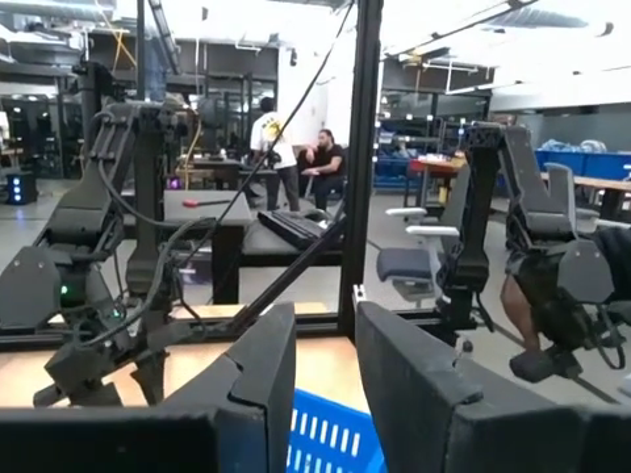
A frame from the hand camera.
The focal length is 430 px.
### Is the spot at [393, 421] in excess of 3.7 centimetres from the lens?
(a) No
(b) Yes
b

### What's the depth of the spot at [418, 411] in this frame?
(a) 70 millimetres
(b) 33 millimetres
a

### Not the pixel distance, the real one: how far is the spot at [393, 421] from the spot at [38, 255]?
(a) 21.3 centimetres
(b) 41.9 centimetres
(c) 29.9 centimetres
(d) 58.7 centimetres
b

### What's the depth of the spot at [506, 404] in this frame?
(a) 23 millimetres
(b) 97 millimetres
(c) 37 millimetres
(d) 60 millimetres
d

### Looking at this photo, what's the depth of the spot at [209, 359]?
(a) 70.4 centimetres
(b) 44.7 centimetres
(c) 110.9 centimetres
a

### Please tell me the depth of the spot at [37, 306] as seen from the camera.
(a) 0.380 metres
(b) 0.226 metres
a

